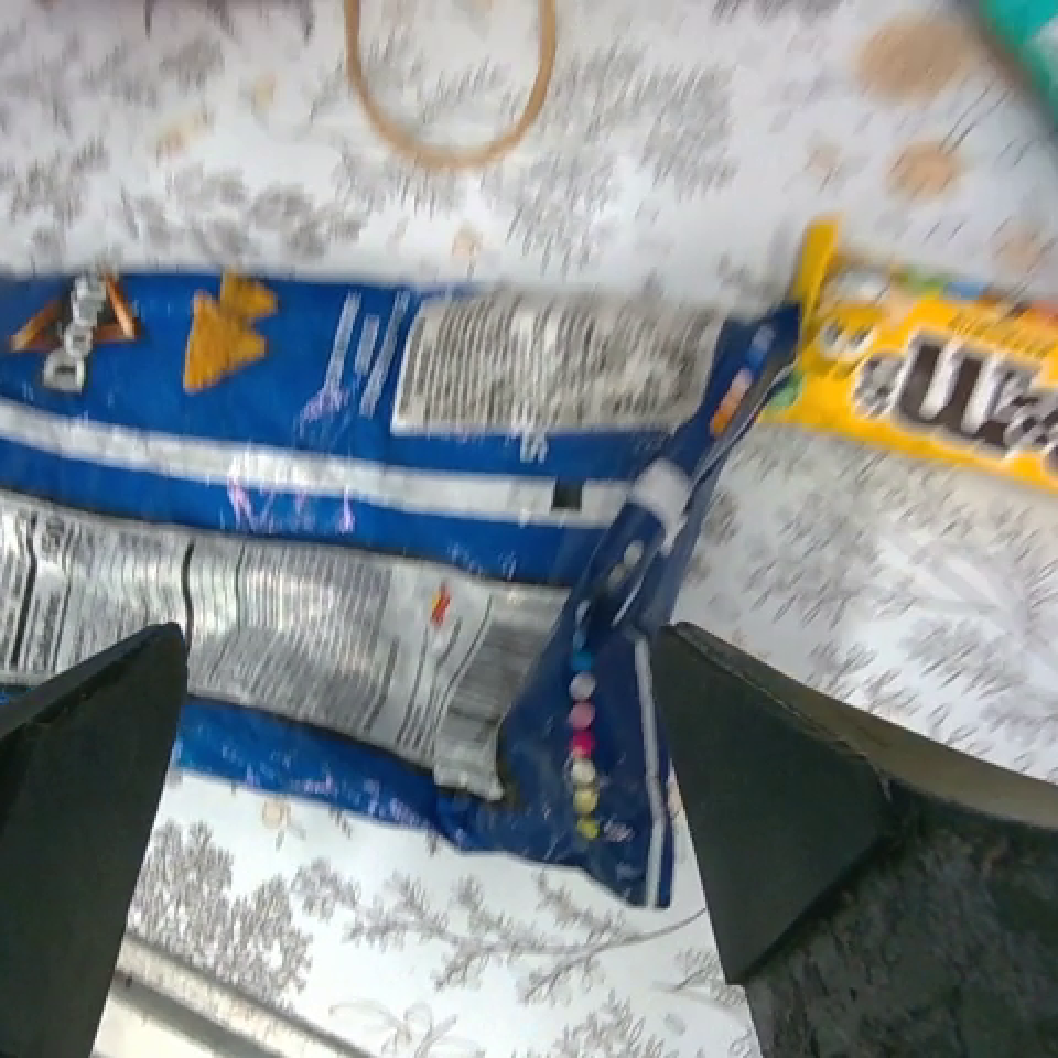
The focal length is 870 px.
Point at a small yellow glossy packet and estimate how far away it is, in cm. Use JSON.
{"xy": [959, 373], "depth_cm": 22.9}
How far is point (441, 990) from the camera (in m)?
0.27
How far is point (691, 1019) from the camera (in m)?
0.25
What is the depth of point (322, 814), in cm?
28.3
